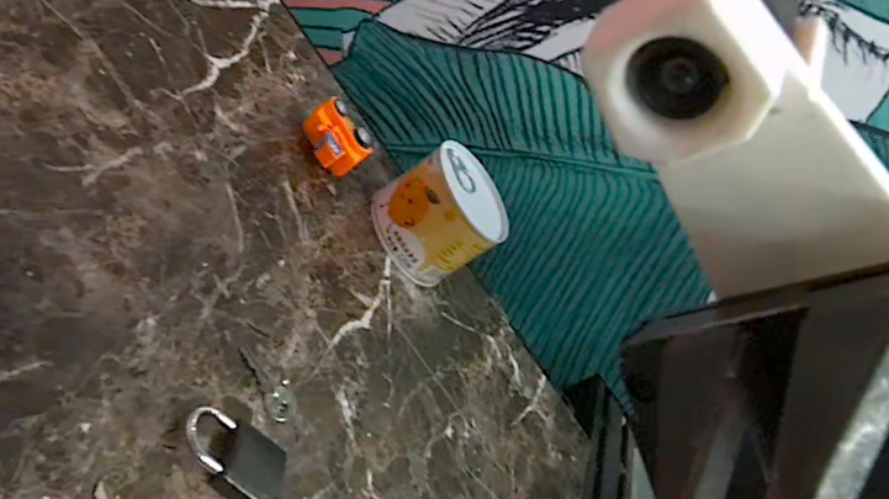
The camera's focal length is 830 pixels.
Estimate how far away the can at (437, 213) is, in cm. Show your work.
Actual size ≈ 6.9 cm
Opposite edges: (409, 170), (468, 261)
Apparent size = √((468 − 409)² + (261 − 170)²) = 108 px
Depth = focal length × actual size ÷ apparent size = 830 × 6.9 ÷ 108 = 53.0 cm
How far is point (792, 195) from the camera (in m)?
0.19
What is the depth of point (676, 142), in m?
0.17
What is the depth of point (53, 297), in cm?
33.5
